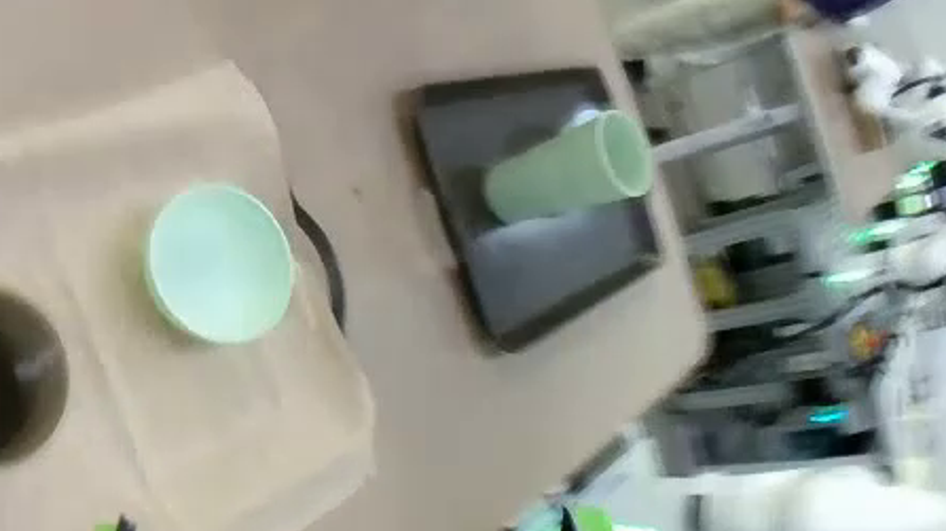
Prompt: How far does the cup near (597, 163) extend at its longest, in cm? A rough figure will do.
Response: 18cm

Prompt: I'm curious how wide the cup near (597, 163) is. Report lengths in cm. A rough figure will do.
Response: 8cm

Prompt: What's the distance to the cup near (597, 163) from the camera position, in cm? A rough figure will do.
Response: 68cm

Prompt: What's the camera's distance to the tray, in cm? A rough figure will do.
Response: 84cm

